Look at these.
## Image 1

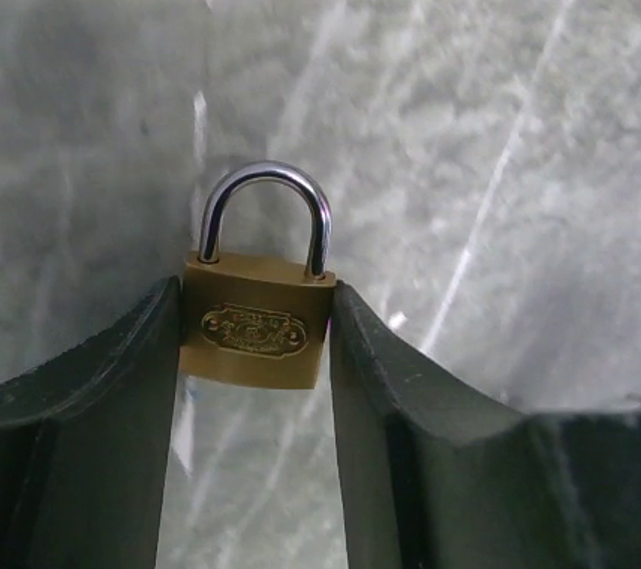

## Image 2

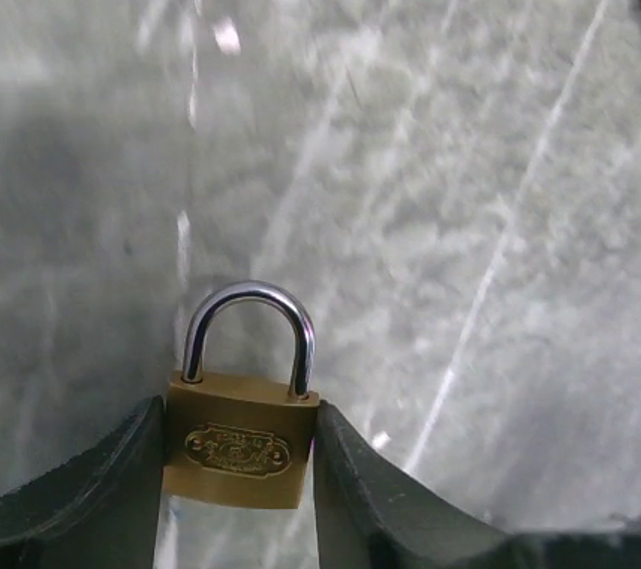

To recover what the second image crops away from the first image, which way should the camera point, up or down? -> Down.
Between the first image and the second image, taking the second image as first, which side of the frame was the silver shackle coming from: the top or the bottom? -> The bottom.
